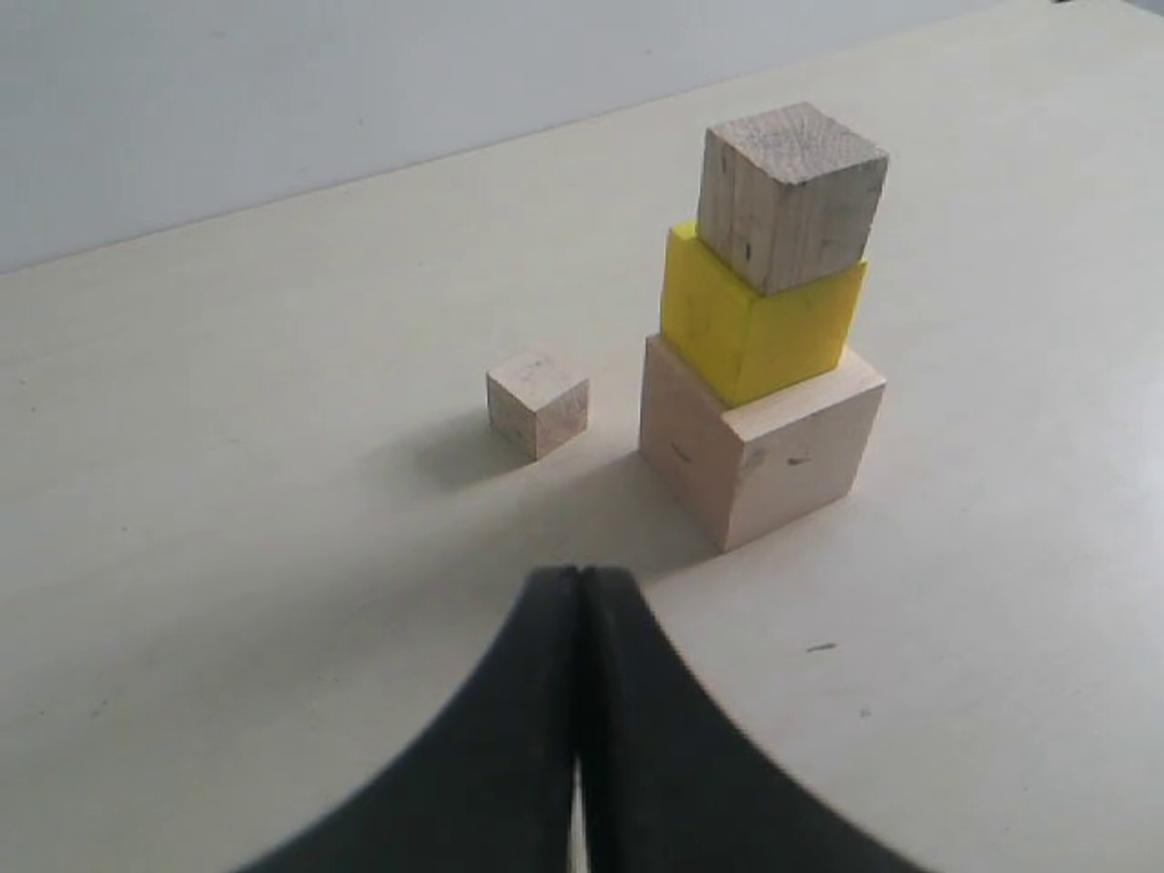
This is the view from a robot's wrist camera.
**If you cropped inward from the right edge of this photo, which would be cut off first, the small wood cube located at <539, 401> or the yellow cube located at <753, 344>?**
the yellow cube

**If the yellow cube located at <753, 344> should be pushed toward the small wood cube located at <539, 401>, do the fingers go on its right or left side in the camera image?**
right

